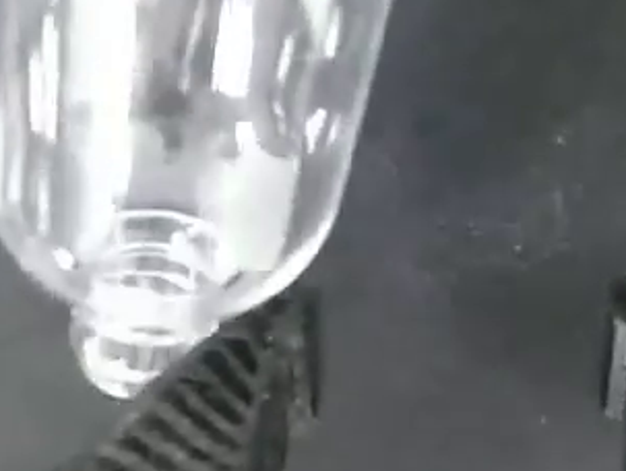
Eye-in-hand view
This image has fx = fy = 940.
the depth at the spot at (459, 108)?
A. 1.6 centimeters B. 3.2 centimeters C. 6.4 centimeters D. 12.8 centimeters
D.
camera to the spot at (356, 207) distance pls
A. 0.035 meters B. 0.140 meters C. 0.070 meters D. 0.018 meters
B.
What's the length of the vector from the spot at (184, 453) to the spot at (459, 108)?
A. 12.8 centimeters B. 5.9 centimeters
B.
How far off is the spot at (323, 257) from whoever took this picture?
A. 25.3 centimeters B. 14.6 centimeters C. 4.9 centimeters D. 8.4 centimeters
B.
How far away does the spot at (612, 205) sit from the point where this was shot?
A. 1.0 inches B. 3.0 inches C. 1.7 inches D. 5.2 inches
D.
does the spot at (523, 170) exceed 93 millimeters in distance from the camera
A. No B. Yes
B.
